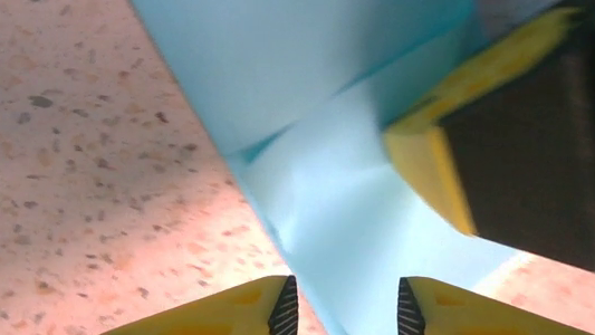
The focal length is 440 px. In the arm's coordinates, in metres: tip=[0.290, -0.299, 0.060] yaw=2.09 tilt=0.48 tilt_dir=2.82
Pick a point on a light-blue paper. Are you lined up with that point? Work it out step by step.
Light-blue paper: pixel (303, 1)
Going straight down, the gripper lands at: (291, 220)
Gap right in the image ≈ 0.006 m
Gap up in the image ≈ 0.068 m
Image right, in the arm's axes = (cos(yaw), sin(yaw)) = (cos(2.09), sin(2.09)) = (-0.496, 0.868)
Image up, in the arm's axes = (-sin(yaw), cos(yaw)) = (-0.868, -0.496)
Move = gap right * image right + gap up * image up = 0.006 * (-0.496, 0.868) + 0.068 * (-0.868, -0.496) = (-0.062, -0.029) m
New position = tip + move = (0.290, -0.299) + (-0.062, -0.029) = (0.228, -0.328) m
Length of the move = sqrt((-0.062)^2 + (-0.029)^2) = 0.068 m
Lined up (within 0.02 m)? 0.068 >= 0.02, so no
